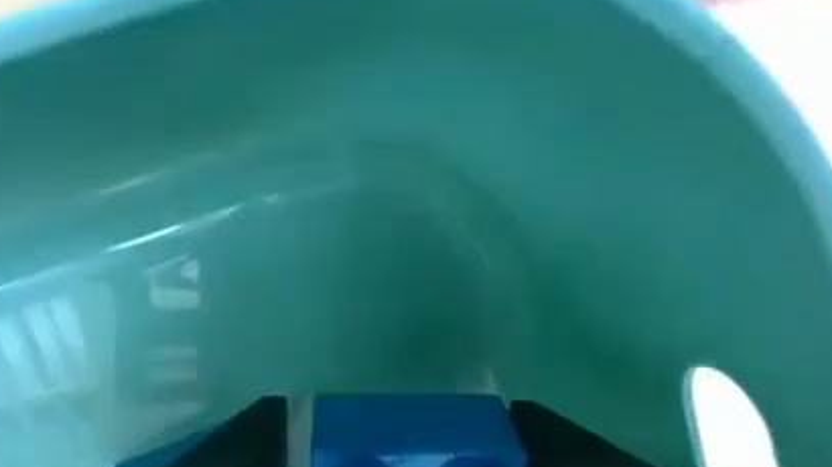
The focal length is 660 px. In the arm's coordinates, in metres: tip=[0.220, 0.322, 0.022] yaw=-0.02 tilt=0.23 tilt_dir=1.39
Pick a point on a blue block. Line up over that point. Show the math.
Blue block: pixel (419, 459)
Spot straight below the gripper: (393, 433)
Gap right in the picture ≈ 0.002 m
Gap up in the picture ≈ 0.002 m
Picture right, in the arm's axes = (cos(yaw), sin(yaw)) = (cos(-0.02), sin(-0.02)) = (1.000, -0.020)
Picture up, in the arm's axes = (-sin(yaw), cos(yaw)) = (0.020, 1.000)
Move = gap right × picture right + gap up × picture up = 0.002 × (1.000, -0.020) + 0.002 × (0.020, 1.000) = (0.002, 0.002) m
New position = tip + move = (0.220, 0.322) + (0.002, 0.002) = (0.222, 0.324) m
Distance to move = √(0.002² + 0.002²) = 0.003 m
Lined up before moving (within 0.02 m)? 0.003 < 0.02, so yes
